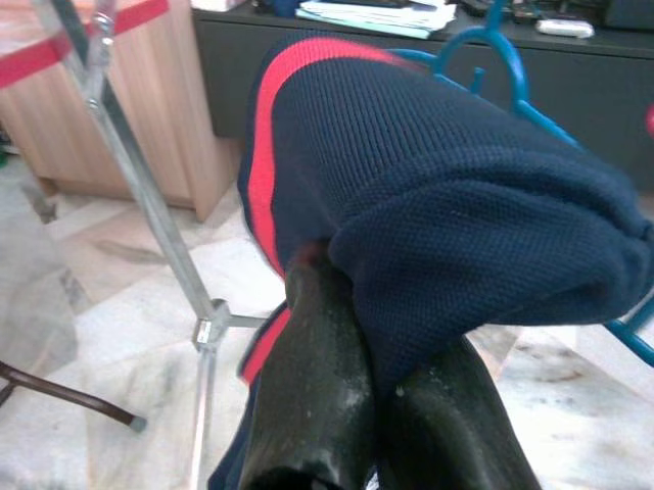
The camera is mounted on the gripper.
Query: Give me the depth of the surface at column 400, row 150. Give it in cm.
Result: 6.7 cm
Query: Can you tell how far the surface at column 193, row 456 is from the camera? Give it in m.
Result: 0.642 m
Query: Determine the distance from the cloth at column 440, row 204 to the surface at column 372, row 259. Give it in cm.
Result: 1.3 cm
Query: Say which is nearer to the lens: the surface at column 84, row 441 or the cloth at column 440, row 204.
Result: the cloth at column 440, row 204
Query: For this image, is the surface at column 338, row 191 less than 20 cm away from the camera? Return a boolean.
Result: true
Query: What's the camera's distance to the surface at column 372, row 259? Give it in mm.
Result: 62 mm
